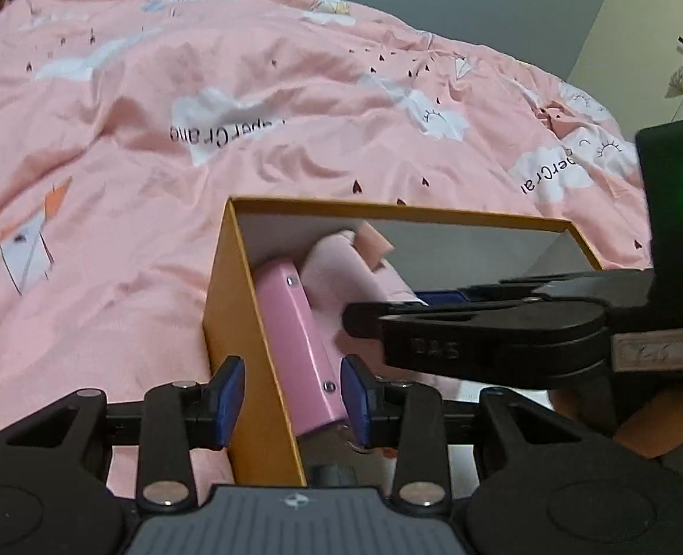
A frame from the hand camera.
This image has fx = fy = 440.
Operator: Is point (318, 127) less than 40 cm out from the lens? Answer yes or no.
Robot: No.
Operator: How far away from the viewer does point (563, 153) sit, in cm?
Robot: 61.6 cm.
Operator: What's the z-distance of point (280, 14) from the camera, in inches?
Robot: 29.3 in.
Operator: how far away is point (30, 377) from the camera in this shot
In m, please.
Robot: 0.179 m.
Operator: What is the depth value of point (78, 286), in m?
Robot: 0.302 m.
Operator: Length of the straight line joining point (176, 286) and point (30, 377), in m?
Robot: 0.120 m.
